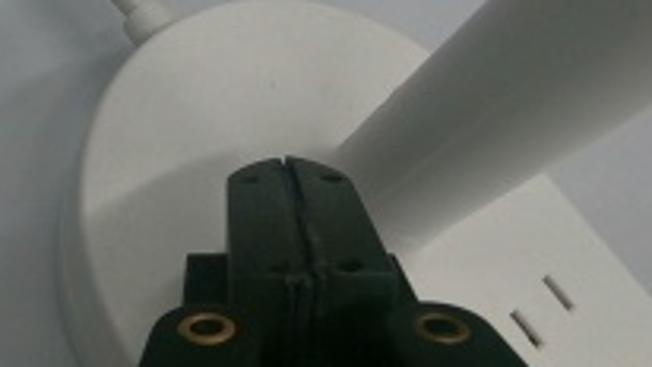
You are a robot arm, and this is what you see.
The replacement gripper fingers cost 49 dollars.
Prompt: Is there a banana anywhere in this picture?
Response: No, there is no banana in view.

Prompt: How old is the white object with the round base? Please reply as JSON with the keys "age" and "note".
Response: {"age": null, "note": "The age can't be told from the photo."}

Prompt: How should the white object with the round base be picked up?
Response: Grip it gently but firmly and keep it level, taking care not to tug on the part sticking out of its edge.

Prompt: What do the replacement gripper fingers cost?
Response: They cost 49 dollars.

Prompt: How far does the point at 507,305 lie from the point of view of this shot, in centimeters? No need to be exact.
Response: 14 cm

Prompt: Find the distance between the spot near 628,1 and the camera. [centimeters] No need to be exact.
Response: 7 cm

